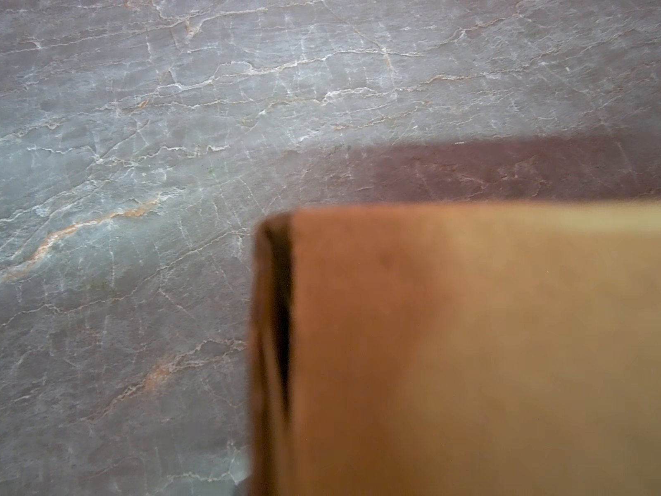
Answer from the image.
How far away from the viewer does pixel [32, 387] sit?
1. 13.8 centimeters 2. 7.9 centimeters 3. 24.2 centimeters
1

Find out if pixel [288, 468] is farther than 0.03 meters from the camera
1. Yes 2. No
1

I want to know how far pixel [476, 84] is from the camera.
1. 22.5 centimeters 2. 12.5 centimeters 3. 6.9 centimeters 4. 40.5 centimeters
1

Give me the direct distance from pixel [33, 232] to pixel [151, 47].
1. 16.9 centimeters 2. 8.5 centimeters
1

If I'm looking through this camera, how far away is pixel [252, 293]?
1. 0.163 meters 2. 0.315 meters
1

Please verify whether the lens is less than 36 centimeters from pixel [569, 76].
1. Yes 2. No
1

